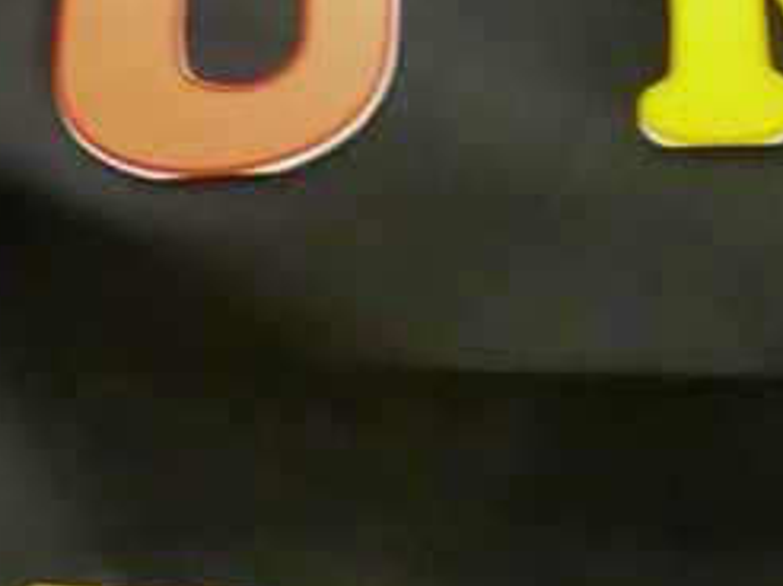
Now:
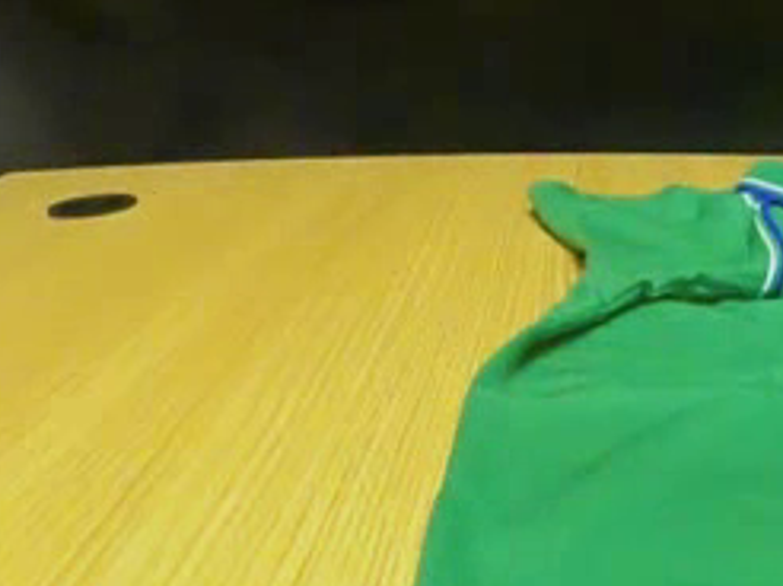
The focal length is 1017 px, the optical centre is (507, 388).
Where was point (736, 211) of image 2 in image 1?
out of view
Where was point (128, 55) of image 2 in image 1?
[154, 464]
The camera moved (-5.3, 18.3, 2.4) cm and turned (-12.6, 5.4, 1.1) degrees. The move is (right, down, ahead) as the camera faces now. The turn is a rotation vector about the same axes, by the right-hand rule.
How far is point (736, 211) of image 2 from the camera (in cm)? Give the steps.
Match in image 1: out of view, so can't triangulate
Depth by eye: about 44.5 cm
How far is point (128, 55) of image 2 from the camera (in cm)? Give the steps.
Match in image 1: (154, 464)
Lens distortion: too large to triangulate
Depth by eye: about 64.9 cm
